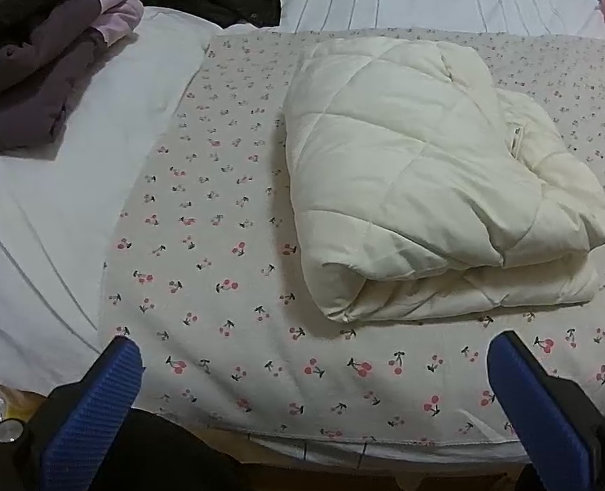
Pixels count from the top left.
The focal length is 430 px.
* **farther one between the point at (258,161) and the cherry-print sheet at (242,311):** point at (258,161)
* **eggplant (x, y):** Can't see any eggplant
